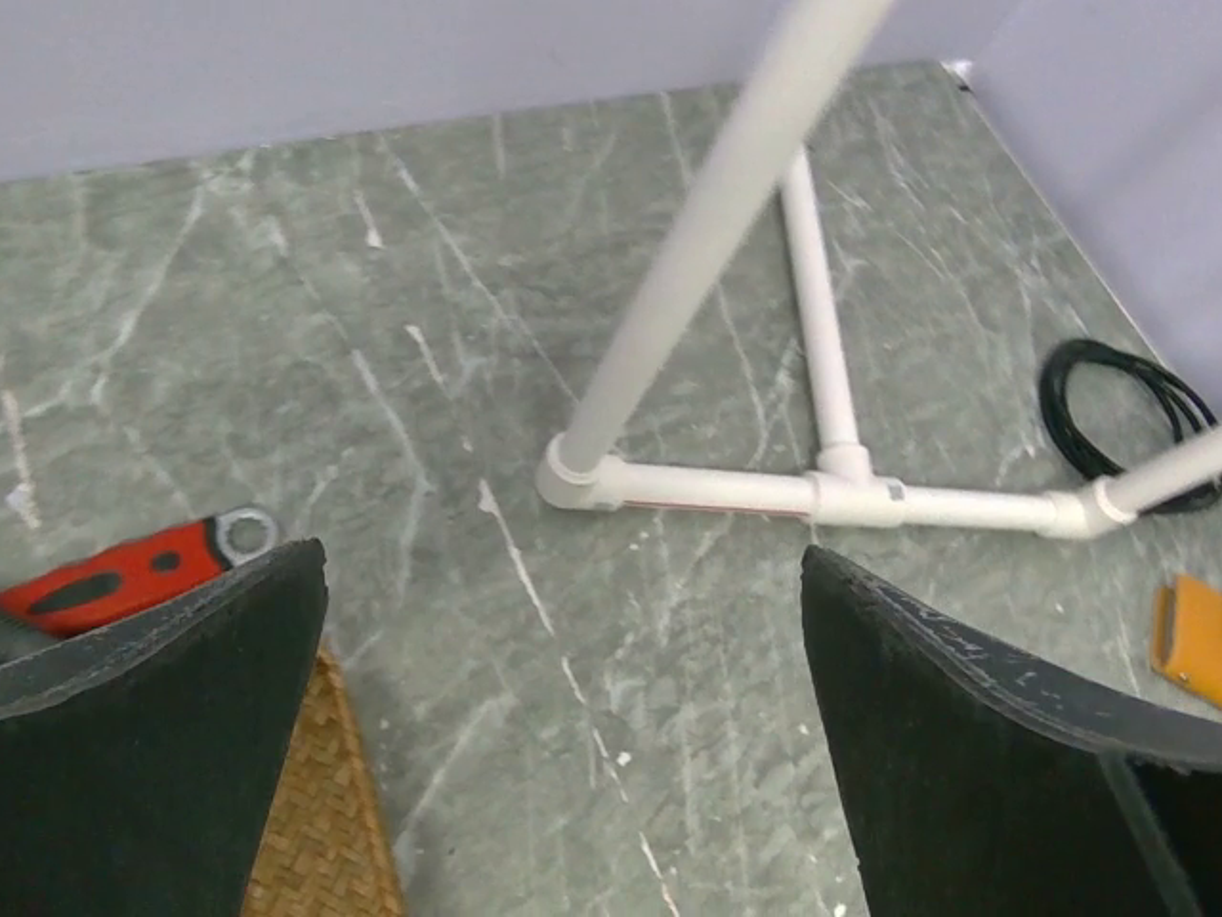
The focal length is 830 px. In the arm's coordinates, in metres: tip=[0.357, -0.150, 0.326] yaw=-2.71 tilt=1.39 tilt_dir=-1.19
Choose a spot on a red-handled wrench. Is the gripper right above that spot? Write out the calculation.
Red-handled wrench: pixel (121, 574)
Spot straight below the gripper: (417, 782)
Offset right in the image ≈ -0.154 m
Offset up in the image ≈ 0.086 m
Image right, in the arm's axes = (cos(yaw), sin(yaw)) = (cos(-2.71), sin(-2.71)) = (-0.908, -0.418)
Image up, in the arm's axes = (-sin(yaw), cos(yaw)) = (0.418, -0.908)
Move = offset right * image right + offset up * image up = -0.154 * (-0.908, -0.418) + 0.086 * (0.418, -0.908) = (0.176, -0.014) m
New position = tip + move = (0.357, -0.150) + (0.176, -0.014) = (0.533, -0.164) m
Length of the move = sqrt(0.176^2 + (-0.014)^2) = 0.177 m
Lined up (within 0.02 m)? 0.177 >= 0.02, so no
